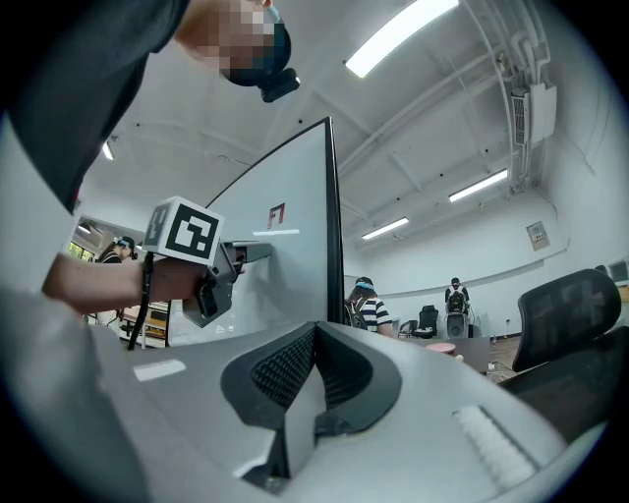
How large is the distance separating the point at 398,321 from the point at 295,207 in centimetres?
441.4

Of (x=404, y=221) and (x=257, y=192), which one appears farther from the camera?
(x=404, y=221)

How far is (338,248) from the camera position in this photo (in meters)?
0.21

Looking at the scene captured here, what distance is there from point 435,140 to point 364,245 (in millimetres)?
3530

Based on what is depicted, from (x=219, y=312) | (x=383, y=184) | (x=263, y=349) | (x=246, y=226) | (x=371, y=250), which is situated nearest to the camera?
(x=263, y=349)

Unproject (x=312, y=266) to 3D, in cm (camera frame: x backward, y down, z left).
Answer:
(-23.0, 2.8, 0.8)

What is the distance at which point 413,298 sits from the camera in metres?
3.45

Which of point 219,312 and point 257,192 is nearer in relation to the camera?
point 219,312

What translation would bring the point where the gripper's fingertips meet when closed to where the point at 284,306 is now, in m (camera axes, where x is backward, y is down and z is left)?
(-0.127, 0.041, 0.047)

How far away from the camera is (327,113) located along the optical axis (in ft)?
5.60

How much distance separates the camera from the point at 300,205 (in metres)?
0.29

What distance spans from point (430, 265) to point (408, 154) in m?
2.75

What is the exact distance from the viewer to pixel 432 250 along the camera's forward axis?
330.4 cm

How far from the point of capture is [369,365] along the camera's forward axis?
0.186 ft

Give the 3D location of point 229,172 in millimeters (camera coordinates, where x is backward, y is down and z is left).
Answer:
(-2765, -1677, 1924)

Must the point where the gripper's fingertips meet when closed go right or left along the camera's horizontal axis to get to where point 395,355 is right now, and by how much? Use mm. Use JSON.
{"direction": "right", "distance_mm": 46}

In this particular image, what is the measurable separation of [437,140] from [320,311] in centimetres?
295.0

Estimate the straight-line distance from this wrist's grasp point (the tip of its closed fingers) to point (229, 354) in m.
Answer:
0.06

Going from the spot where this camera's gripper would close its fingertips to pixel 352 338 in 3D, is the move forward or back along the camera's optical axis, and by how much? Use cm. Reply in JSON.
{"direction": "back", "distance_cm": 2.5}

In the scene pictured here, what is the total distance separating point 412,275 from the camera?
3595mm

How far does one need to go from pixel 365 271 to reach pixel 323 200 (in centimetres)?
472.4

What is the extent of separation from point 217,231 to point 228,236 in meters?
0.32

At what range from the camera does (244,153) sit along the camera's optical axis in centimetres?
240.6

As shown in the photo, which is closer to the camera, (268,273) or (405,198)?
(268,273)

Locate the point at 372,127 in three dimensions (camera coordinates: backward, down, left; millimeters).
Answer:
(-1783, -1827, -832)

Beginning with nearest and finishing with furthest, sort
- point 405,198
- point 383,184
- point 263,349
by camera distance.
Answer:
point 263,349
point 383,184
point 405,198

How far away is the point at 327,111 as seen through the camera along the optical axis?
5.515ft
